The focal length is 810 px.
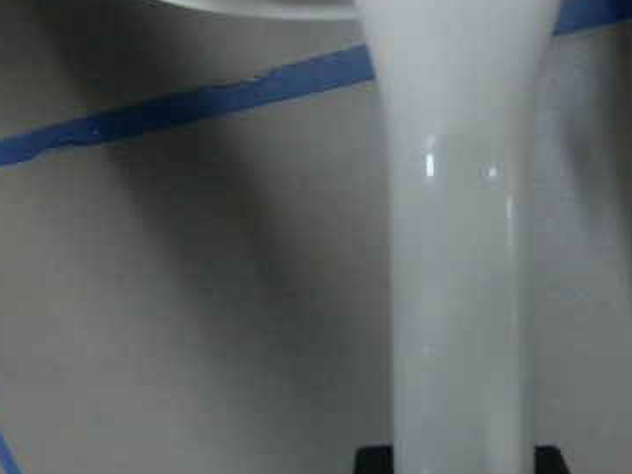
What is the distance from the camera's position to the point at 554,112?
0.203m

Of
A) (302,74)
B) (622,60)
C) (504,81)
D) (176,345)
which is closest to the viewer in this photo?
(504,81)

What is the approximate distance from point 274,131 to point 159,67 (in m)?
0.042

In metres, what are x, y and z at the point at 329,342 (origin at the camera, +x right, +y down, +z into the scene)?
(0.005, 0.035, 0.268)

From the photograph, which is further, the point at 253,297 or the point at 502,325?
the point at 253,297

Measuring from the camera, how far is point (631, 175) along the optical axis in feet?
0.663

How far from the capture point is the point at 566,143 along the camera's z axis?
0.674 ft

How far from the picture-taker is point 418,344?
12.0 cm

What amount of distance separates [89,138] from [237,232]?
0.194 feet

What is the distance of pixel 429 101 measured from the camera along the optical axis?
0.365 ft

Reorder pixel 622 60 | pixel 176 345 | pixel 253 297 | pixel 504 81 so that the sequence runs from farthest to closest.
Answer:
pixel 176 345
pixel 253 297
pixel 622 60
pixel 504 81

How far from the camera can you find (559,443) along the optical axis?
24.6 centimetres

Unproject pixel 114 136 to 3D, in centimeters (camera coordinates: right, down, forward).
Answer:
(-6.5, -3.3, 27.0)

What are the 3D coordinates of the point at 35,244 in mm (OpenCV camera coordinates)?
(-102, 3, 307)

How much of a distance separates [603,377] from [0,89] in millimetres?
217

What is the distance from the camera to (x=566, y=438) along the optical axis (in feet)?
0.800

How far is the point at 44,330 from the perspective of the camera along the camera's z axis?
1.071ft

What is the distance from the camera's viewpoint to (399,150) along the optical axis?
0.118 metres

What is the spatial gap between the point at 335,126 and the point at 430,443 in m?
0.128

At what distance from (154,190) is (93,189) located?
0.084ft

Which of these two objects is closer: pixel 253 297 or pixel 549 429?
pixel 549 429

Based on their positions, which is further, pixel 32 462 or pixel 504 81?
pixel 32 462

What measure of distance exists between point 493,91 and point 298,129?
0.436 ft
